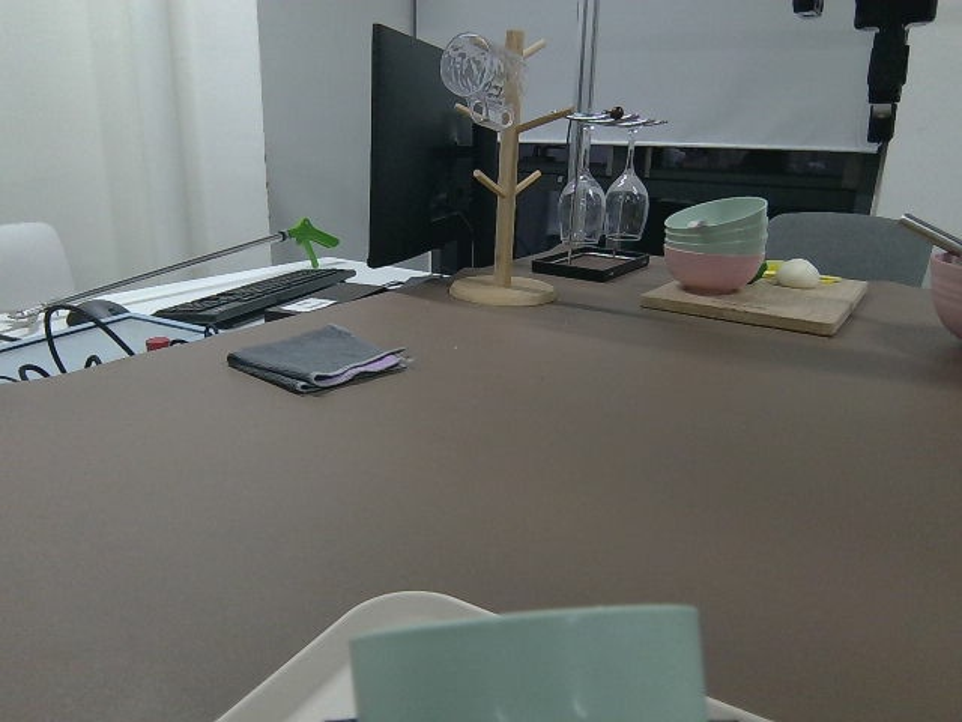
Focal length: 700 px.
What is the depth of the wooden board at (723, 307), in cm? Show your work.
True size ≈ 26.0 cm
Endpoints: (647, 307), (854, 307)
Apparent size = 854 − 647 = 207 px
Distance = focal length × true size / apparent size = 700 × 26.0 / 207 = 87.9 cm
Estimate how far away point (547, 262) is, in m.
1.146
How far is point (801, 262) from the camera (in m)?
1.001
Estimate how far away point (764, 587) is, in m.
0.351
